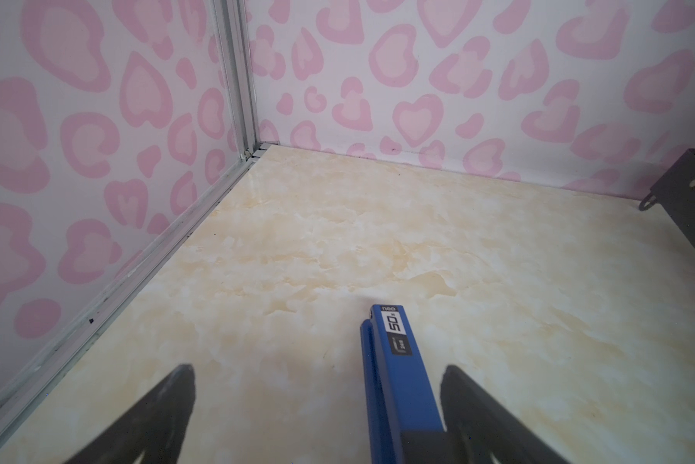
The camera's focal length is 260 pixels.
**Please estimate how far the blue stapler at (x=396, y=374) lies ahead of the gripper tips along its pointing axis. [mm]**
The blue stapler at (x=396, y=374) is 37 mm ahead.

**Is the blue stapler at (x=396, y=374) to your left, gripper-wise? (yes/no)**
No

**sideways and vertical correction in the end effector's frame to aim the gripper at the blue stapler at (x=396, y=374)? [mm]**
Shift 49 mm to the right and 47 mm down.

